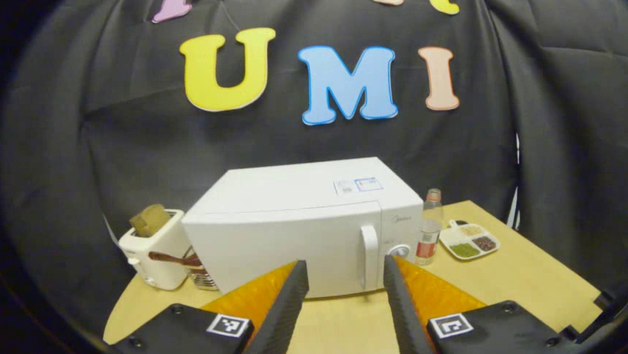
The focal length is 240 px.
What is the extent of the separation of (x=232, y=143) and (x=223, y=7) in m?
0.600

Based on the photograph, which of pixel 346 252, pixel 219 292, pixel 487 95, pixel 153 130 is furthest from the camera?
pixel 487 95

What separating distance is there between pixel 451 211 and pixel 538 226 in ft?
1.659

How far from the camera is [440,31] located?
722mm

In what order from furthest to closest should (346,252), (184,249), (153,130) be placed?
(153,130)
(184,249)
(346,252)

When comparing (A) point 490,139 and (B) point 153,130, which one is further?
(A) point 490,139

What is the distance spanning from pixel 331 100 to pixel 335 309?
73.2cm

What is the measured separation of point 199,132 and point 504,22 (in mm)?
1494

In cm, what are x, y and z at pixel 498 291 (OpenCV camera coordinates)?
(40.9, 32.0, 34.7)

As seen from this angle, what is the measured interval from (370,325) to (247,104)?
31.13 inches

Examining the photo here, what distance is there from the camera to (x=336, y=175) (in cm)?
51.7

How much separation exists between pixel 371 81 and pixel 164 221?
0.860 metres

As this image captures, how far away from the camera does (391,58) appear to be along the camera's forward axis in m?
0.748

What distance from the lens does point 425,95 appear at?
0.796 m

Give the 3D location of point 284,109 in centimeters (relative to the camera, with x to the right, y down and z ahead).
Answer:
(-10.8, -26.2, 76.9)

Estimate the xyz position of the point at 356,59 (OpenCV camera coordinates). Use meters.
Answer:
(0.144, -0.490, 0.742)

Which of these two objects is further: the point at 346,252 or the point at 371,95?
the point at 371,95

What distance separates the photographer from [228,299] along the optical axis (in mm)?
93

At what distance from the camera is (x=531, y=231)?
68.0cm

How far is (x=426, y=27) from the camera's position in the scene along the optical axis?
0.715 metres

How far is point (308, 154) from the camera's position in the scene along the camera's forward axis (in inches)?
32.79

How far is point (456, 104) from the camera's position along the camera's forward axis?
2.651ft
